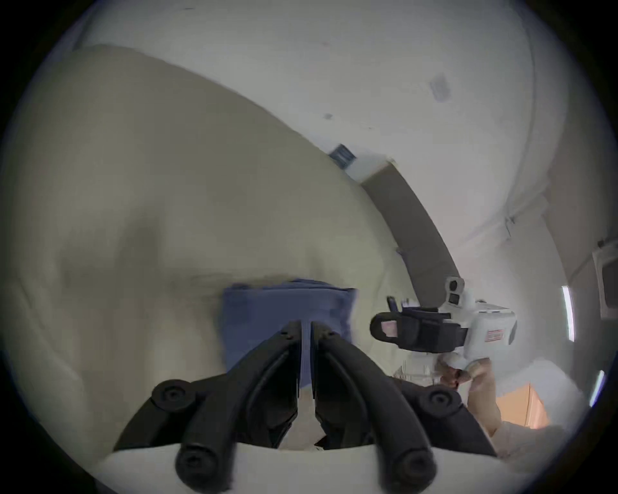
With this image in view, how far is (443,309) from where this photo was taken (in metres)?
0.196

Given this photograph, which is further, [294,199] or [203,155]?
[294,199]

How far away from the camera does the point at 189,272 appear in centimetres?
18.4

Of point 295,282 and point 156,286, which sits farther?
point 295,282

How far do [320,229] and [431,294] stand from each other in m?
0.782

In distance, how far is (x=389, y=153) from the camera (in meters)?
1.171

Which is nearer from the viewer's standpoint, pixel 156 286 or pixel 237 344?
pixel 156 286

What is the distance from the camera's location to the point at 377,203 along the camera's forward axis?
1.176 meters

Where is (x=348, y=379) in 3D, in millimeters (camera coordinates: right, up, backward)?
(15, -50, -56)

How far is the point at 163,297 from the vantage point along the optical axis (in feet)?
0.489

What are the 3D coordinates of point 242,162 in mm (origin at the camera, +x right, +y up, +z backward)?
(-151, 193, -365)

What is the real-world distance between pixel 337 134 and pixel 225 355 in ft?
3.896

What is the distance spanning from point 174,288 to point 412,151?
5.355ft

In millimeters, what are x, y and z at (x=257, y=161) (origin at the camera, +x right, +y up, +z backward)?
(-130, 214, -411)

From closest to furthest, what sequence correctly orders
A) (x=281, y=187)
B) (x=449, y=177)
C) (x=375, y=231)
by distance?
(x=281, y=187) → (x=375, y=231) → (x=449, y=177)

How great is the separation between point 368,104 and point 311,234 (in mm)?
961

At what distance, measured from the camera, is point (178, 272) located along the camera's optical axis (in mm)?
174

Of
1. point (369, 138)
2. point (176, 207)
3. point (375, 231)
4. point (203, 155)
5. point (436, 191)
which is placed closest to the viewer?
point (176, 207)

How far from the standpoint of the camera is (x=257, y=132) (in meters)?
0.499

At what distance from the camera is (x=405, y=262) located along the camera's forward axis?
964mm

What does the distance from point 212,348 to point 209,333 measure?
17 millimetres

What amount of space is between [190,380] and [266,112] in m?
0.957

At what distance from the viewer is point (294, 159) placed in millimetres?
591
